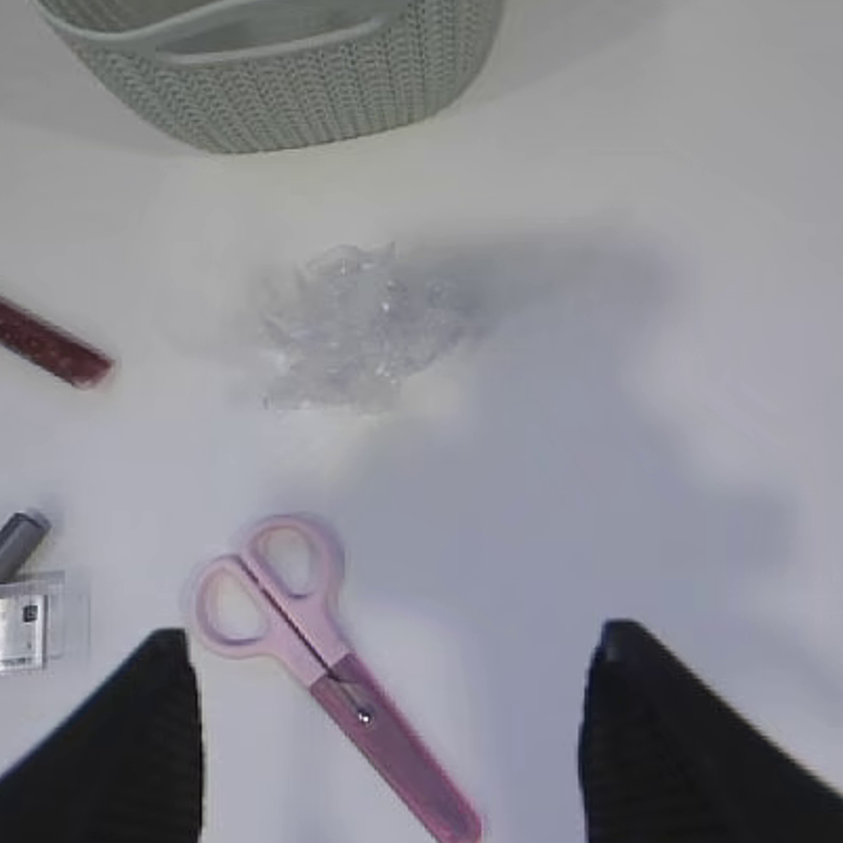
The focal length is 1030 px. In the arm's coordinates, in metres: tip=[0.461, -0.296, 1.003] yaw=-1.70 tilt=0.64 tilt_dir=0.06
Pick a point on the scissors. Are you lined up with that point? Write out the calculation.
Scissors: pixel (299, 633)
Spot straight below the gripper: (467, 647)
Error right in the picture ≈ -0.056 m
Error up in the picture ≈ 0.005 m
Picture right, in the arm's axes = (cos(yaw), sin(yaw)) = (cos(-1.70), sin(-1.70)) = (-0.129, -0.992)
Picture up, in the arm's axes = (-sin(yaw), cos(yaw)) = (0.992, -0.129)
Move = error right × picture right + error up × picture up = -0.056 × (-0.129, -0.992) + 0.005 × (0.992, -0.129) = (0.012, 0.055) m
Target = tip + move = (0.461, -0.296) + (0.012, 0.055) = (0.473, -0.241) m
Length of the move = √(0.012² + 0.055²) = 0.056 m
Lined up (within 0.02 m)? 0.056 ≥ 0.02, so no
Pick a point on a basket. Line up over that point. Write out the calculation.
Basket: pixel (238, 62)
Spot straight below the gripper: (467, 647)
Error right in the picture ≈ -0.062 m
Error up in the picture ≈ 0.176 m
Picture right, in the arm's axes = (cos(yaw), sin(yaw)) = (cos(-1.70), sin(-1.70)) = (-0.129, -0.992)
Picture up, in the arm's axes = (-sin(yaw), cos(yaw)) = (0.992, -0.129)
Move = error right × picture right + error up × picture up = -0.062 × (-0.129, -0.992) + 0.176 × (0.992, -0.129) = (0.183, 0.039) m
Target = tip + move = (0.461, -0.296) + (0.183, 0.039) = (0.644, -0.257) m
Length of the move = √(0.183² + 0.039²) = 0.187 m
Lined up already (within 0.02 m)? 0.187 ≥ 0.02, so no
